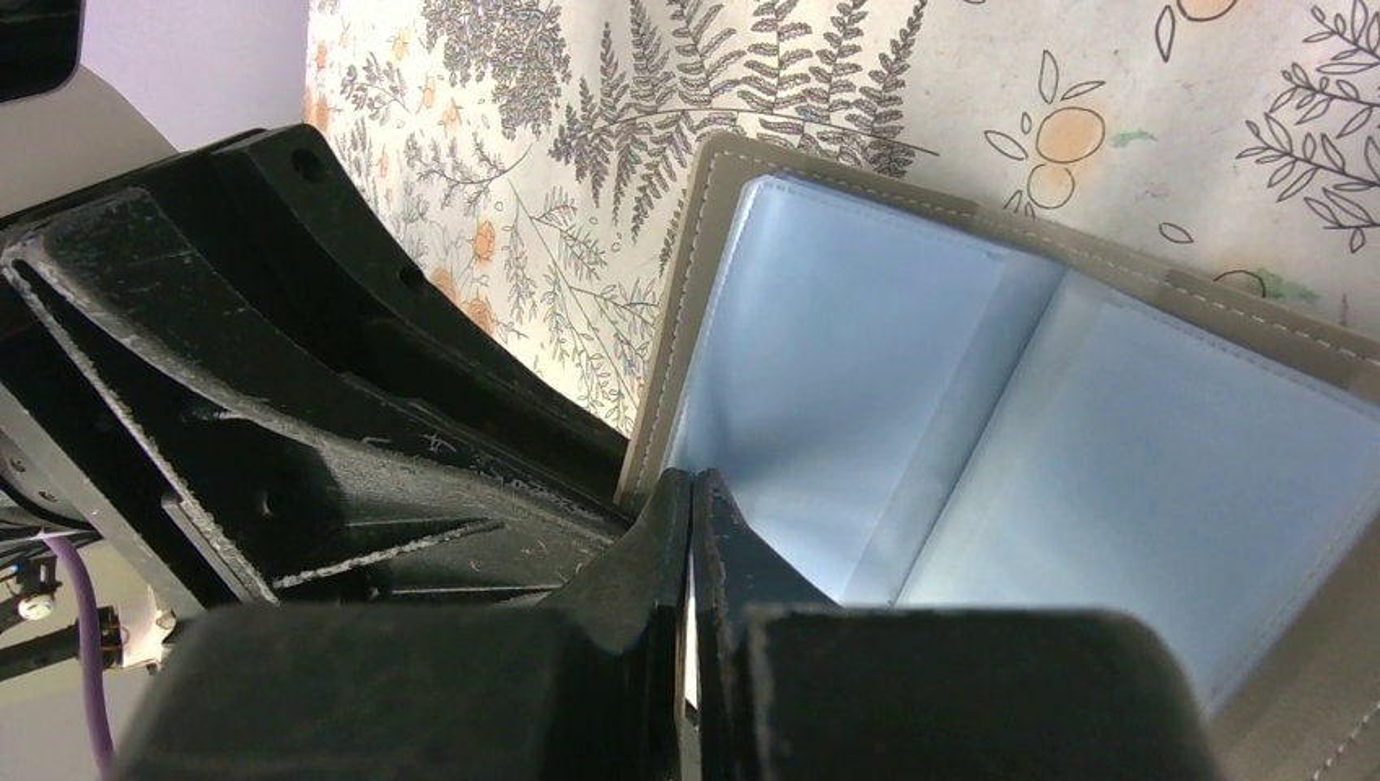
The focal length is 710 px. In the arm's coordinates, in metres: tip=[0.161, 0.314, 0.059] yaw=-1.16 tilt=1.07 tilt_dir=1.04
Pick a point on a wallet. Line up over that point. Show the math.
Wallet: pixel (1013, 422)
Going straight down, the gripper lands at: (842, 455)
Offset right in the image ≈ 0.051 m
Offset up in the image ≈ 0.014 m
Image right, in the arm's axes = (cos(yaw), sin(yaw)) = (cos(-1.16), sin(-1.16)) = (0.399, -0.917)
Image up, in the arm's axes = (-sin(yaw), cos(yaw)) = (0.917, 0.399)
Move = offset right × image right + offset up × image up = 0.051 × (0.399, -0.917) + 0.014 × (0.917, 0.399) = (0.033, -0.041) m
Goal = tip + move = (0.161, 0.314) + (0.033, -0.041) = (0.194, 0.273) m
Length of the move = √(0.033² + (-0.041)²) = 0.053 m
Lined up before the move (within 0.02 m)? 0.053 ≥ 0.02, so no
